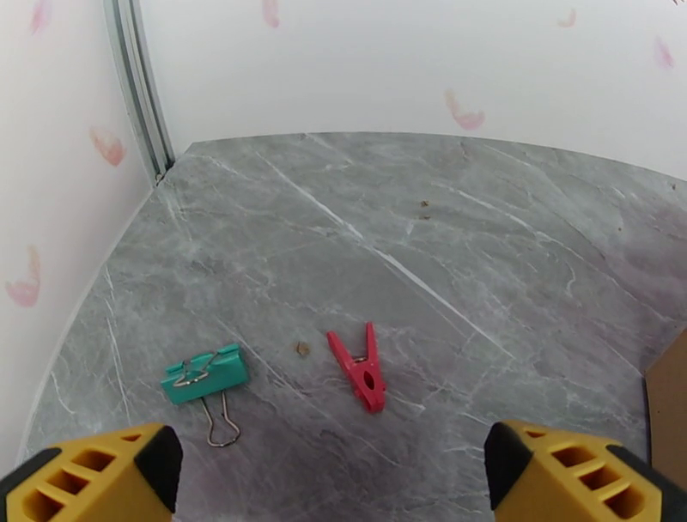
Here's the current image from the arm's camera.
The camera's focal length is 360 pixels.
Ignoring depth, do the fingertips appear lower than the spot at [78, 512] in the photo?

No.

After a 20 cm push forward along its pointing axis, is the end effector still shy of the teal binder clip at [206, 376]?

No.

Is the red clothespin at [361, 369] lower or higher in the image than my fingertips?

Higher.

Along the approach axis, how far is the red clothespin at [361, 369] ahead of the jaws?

9.1 cm.

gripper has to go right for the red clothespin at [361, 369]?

Yes.

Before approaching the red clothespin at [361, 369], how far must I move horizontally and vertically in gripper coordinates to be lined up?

1.3 cm right / 5.6 cm down.

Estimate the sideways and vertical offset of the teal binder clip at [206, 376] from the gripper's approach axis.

7.5 cm left / 5.7 cm down.

